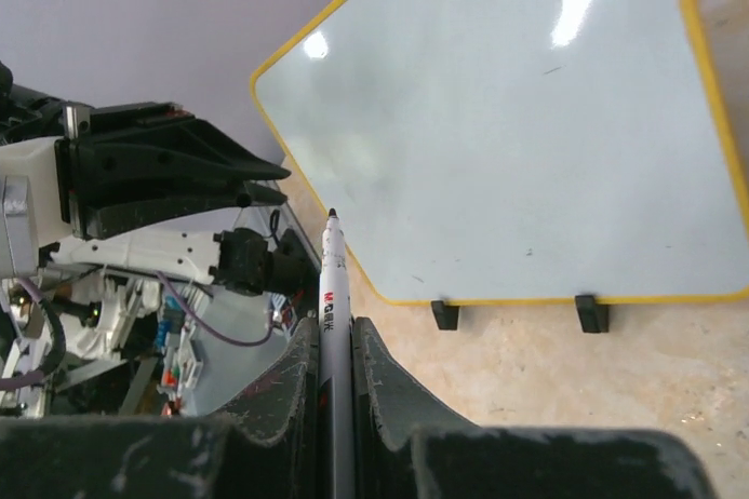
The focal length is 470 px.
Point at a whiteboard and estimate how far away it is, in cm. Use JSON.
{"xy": [500, 129], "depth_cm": 31.1}
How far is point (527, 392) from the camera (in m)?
0.41
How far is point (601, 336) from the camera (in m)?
0.37
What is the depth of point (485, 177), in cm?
34.2
